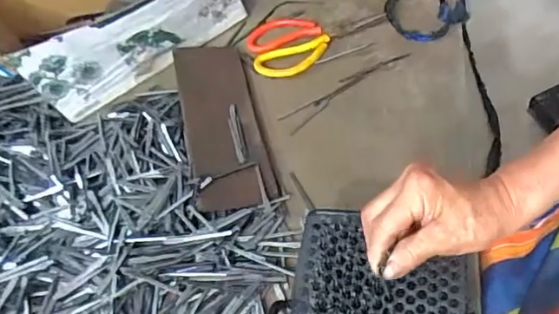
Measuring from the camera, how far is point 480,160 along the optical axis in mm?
539

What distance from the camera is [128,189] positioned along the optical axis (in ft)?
1.94

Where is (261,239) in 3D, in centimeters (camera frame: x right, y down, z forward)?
(-1.4, 8.6, 53.3)

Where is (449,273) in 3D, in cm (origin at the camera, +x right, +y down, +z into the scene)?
(14.2, 9.8, 39.7)

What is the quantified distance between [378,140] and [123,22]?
34.2 cm

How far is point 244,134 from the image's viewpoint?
61.0 cm

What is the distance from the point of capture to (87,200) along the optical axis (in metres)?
0.60

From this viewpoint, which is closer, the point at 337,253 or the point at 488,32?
the point at 337,253

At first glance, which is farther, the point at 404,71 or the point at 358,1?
the point at 358,1

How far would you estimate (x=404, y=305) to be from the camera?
391mm

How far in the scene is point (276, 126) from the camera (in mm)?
623

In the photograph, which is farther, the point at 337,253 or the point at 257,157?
the point at 257,157

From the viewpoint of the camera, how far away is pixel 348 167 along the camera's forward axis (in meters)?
0.57

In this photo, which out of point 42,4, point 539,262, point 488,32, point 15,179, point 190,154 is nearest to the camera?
point 539,262

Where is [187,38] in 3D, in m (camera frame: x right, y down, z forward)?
(-0.117, -0.162, 0.721)

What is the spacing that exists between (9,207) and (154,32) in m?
0.27

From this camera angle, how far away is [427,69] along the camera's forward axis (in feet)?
1.97

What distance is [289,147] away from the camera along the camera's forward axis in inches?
23.76

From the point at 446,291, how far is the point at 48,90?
0.54 metres

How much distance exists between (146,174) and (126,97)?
17.9 cm

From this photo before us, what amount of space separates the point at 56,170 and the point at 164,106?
14.3 cm

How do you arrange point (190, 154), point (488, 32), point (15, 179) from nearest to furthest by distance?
point (190, 154) → point (15, 179) → point (488, 32)

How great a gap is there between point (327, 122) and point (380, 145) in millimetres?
74
